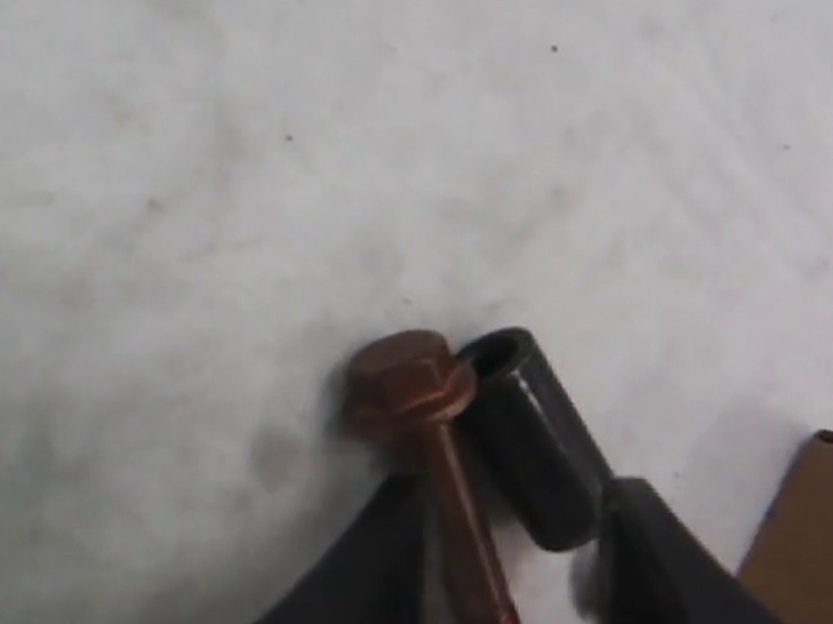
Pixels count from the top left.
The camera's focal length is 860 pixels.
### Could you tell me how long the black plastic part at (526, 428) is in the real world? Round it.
4 cm

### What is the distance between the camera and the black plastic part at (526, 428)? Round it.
13 cm

